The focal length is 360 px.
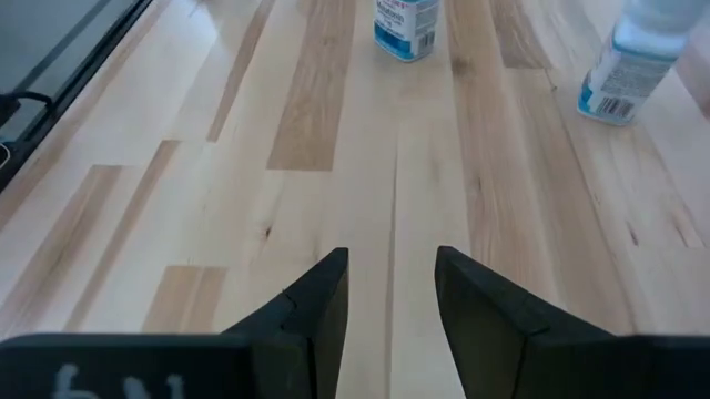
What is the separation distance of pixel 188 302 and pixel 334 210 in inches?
3.87

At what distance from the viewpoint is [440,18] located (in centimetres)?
34.9

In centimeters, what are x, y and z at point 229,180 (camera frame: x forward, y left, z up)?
(24.6, 8.9, 1.5)

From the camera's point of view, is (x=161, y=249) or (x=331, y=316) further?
(x=161, y=249)

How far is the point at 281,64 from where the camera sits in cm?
31.9

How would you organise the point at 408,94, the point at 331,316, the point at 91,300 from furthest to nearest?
1. the point at 408,94
2. the point at 91,300
3. the point at 331,316

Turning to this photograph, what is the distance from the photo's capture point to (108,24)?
0.37m

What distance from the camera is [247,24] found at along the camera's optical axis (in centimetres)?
36.2

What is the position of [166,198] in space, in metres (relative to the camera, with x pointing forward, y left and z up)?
(0.240, 0.128, 0.002)

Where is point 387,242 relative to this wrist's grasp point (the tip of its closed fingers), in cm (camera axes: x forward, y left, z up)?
(10.4, -0.7, -0.5)

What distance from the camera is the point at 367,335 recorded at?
0.18 metres

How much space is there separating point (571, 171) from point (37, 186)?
0.37 metres

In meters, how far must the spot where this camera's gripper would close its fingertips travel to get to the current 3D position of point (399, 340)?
0.09

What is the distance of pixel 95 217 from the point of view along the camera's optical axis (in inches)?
9.21

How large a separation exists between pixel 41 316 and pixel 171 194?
0.10 metres

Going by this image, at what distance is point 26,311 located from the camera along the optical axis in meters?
0.20

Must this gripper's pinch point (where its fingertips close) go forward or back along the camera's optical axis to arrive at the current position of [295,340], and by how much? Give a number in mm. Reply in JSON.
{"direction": "back", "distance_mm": 55}

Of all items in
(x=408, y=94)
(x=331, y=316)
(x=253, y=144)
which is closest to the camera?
(x=331, y=316)

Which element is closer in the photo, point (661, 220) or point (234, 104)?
point (661, 220)

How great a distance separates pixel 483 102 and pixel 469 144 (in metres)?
0.05

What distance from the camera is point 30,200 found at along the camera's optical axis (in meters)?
0.24

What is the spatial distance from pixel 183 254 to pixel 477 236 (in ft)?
0.57

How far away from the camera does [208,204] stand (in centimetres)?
23.5

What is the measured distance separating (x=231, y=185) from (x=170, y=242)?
52mm

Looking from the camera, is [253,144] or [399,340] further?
[253,144]

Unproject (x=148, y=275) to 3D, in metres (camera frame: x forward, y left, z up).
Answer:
(0.208, 0.122, -0.043)

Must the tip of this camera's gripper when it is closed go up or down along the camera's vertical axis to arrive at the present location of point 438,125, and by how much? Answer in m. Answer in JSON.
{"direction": "up", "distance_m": 0.074}
